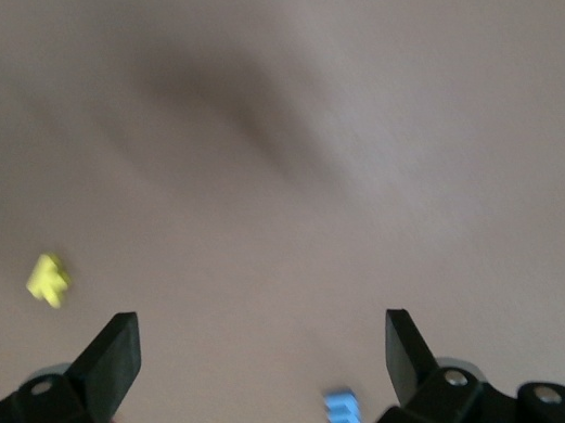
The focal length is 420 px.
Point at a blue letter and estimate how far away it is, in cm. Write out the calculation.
Pixel: (342, 407)
Edge pixels: (325, 405), (358, 405)
Size in pixels = 358 - 325 = 33 px
Physical size ~ 2.6 cm
Depth = focal length * physical size / size in pixels = 420 * 2.6 / 33 = 33.1 cm
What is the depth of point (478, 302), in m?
0.321
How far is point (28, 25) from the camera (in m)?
0.280
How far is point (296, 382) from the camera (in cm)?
33.5
